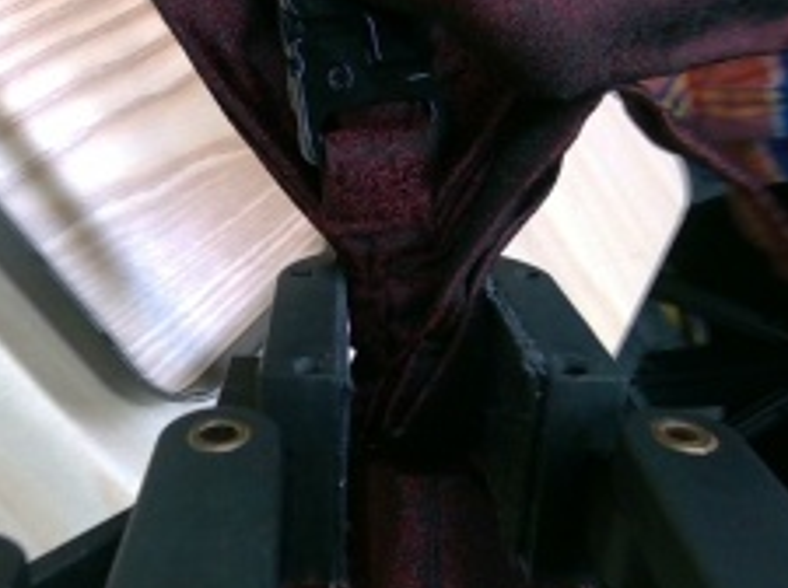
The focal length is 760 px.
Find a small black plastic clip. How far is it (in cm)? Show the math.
Position in the image: (355, 33)
Opposite edges: (284, 52), (420, 40)
Size in the image = √((420 − 284)² + (52 − 40)²) = 137 px
Physical size ≈ 1.7 cm
Distance = focal length × physical size / size in the image = 760 × 1.7 / 137 = 9.4 cm
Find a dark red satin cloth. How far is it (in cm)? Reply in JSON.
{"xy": [425, 113], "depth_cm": 9.5}
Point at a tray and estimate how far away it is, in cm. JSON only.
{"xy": [5, 113], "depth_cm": 21.0}
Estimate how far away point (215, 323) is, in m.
0.235
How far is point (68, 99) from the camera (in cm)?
22.1
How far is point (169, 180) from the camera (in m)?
0.235
